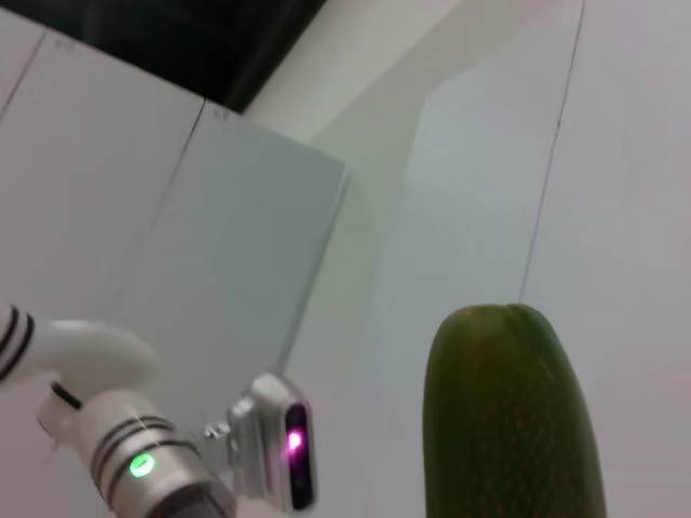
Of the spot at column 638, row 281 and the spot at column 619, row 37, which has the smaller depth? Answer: The spot at column 638, row 281.
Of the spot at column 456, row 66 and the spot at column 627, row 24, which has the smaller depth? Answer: The spot at column 627, row 24.
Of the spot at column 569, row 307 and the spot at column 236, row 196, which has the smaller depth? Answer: The spot at column 569, row 307.
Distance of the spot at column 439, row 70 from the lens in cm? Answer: 94.6 cm.
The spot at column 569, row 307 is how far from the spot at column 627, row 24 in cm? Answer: 26.8 cm.
